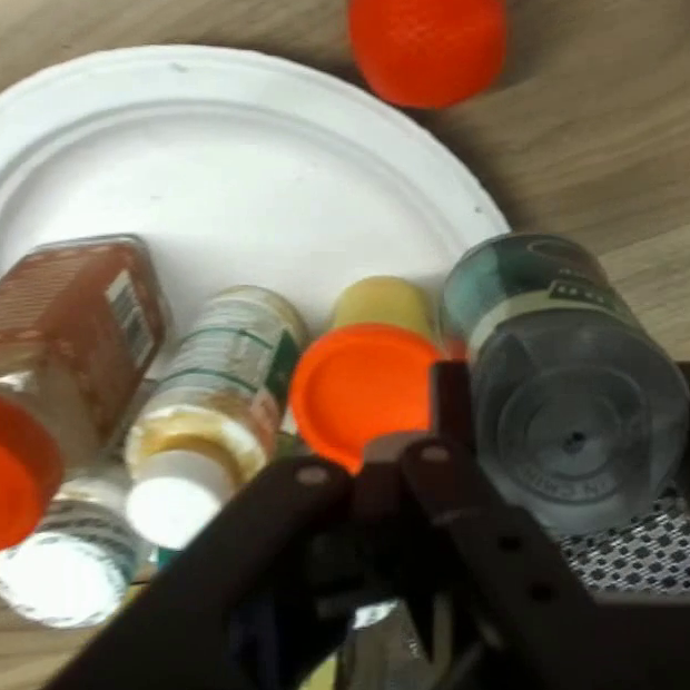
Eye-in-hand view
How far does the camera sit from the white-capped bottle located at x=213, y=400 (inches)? roughly 9.2 inches
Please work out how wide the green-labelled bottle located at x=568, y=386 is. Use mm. roughly 36 millimetres
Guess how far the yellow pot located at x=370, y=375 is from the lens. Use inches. roughly 9.7 inches
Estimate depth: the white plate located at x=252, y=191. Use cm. roughly 27.5 centimetres
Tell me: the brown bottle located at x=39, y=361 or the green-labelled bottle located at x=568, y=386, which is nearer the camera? the green-labelled bottle
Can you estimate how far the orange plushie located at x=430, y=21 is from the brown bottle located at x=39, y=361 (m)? roughly 0.136 metres
